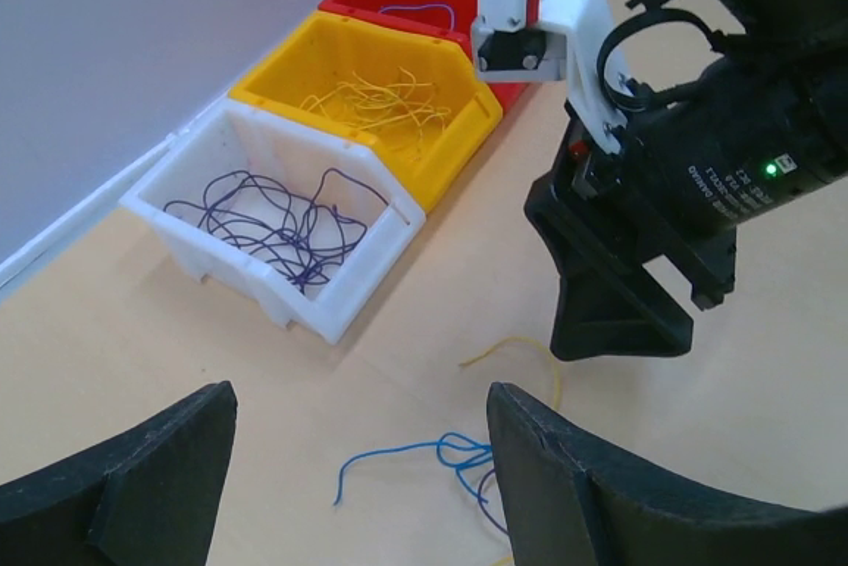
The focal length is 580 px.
Answer left or right: which side of the white plastic bin @ (235, 137) is the hand on in the photo? Format: JSON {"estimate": "right"}
Gripper fixed: must the yellow plastic bin @ (399, 93) move left to align with it? Format: JSON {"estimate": true}
Would going 20 cm forward take the gripper's fingertips beyond the yellow plastic bin @ (399, 93)? Format: JSON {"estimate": false}
